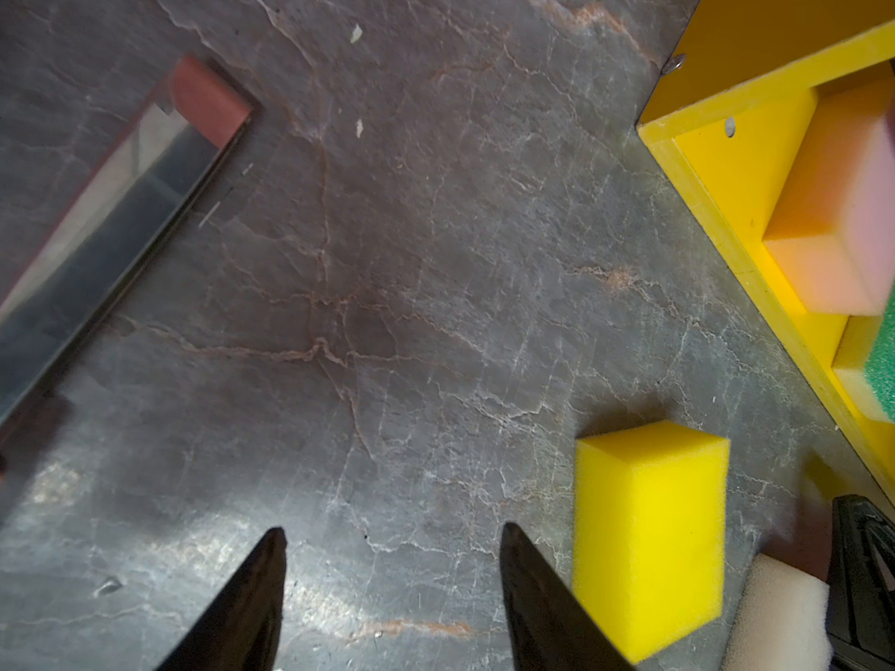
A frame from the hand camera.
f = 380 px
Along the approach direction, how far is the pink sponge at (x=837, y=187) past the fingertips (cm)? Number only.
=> 14.5
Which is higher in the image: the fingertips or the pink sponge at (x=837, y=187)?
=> the pink sponge at (x=837, y=187)
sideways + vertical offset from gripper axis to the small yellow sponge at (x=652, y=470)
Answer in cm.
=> right: 11.1 / down: 3.6
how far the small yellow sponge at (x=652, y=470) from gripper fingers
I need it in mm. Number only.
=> 130
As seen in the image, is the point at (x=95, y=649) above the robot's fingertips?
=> no
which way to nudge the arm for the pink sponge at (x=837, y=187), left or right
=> right
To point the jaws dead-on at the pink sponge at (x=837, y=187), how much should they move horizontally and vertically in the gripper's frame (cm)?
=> right: 23.5 / up: 6.0
